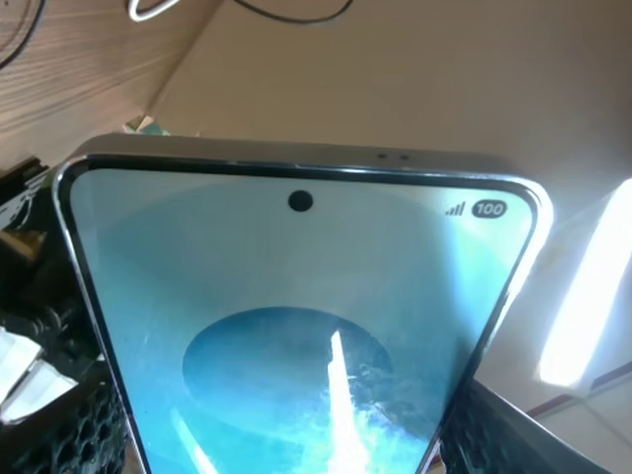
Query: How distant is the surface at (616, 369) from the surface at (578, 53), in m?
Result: About 2.07 m.
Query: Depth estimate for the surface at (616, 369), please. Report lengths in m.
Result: It's 2.22 m away.
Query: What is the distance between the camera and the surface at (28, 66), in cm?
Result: 34 cm from the camera.
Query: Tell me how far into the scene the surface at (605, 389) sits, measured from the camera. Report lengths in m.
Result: Looks like 2.31 m.
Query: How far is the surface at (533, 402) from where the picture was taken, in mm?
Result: 2510 mm or so.
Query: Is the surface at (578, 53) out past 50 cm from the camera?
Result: Yes
